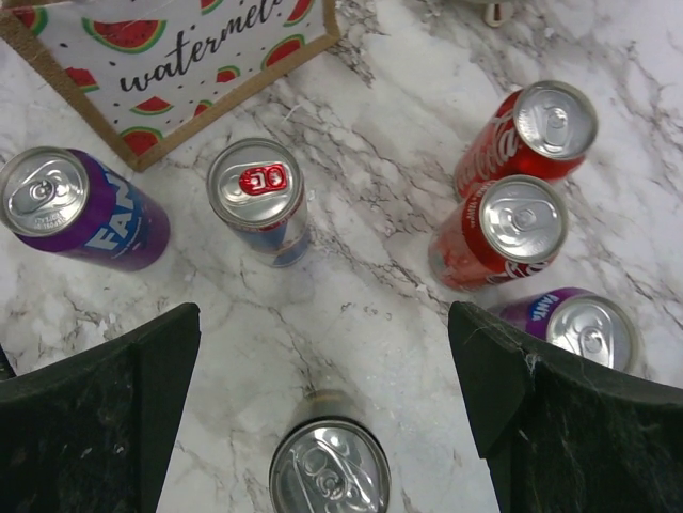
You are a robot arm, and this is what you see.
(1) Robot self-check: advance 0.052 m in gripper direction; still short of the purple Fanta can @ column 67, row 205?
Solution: Yes.
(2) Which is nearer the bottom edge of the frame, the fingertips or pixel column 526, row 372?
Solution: Pixel column 526, row 372.
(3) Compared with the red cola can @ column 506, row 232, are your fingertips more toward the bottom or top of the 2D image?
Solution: Bottom.
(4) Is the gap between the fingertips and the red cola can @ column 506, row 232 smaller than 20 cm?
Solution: Yes.
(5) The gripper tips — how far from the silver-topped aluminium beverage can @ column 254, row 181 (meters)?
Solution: 0.103 m.
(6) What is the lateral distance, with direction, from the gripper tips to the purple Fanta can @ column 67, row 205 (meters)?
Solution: Left 0.149 m.
